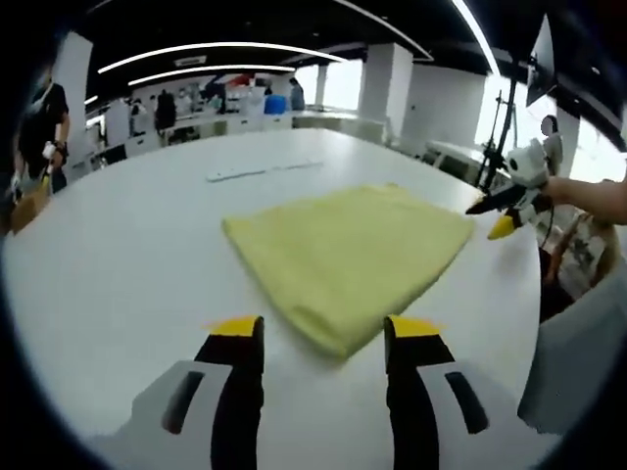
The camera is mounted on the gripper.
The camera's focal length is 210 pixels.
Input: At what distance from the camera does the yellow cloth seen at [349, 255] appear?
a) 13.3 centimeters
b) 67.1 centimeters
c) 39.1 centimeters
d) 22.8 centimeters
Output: d)
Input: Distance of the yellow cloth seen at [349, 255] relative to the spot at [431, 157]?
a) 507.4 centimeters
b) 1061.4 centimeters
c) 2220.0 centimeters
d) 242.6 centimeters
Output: d)
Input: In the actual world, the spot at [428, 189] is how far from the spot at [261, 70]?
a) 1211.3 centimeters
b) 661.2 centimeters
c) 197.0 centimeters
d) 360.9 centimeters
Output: b)
